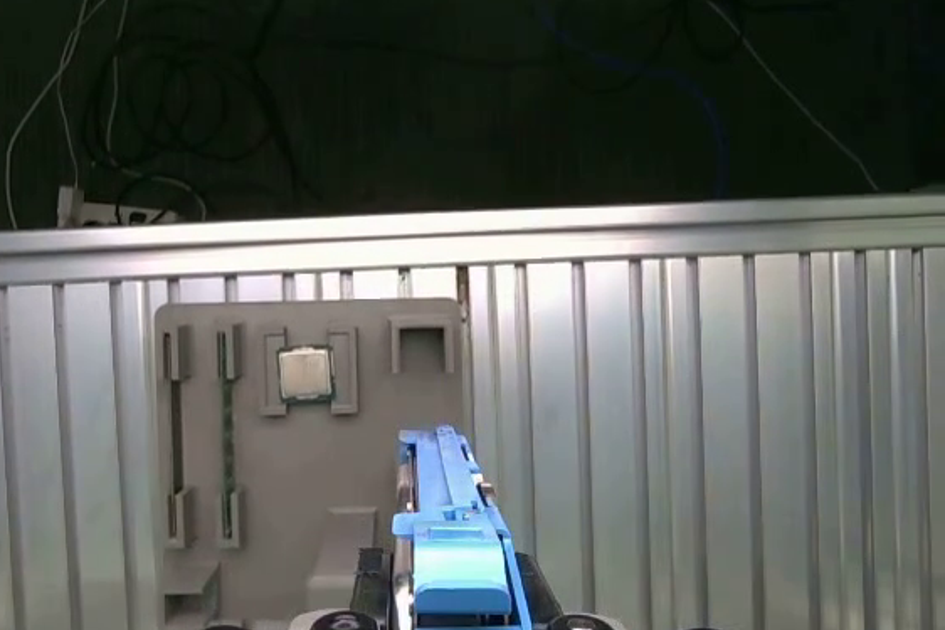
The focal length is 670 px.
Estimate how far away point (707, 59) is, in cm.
129.8
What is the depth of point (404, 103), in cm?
129.0
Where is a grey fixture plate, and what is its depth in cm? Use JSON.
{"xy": [308, 466], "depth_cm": 45.0}
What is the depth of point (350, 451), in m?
0.45
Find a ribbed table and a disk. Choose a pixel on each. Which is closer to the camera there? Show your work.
Ribbed table: pixel (710, 466), depth: about 46.3 cm
Disk: pixel (444, 489), depth: about 17.8 cm
Depths: 17.8 < 46.3
Closer: disk
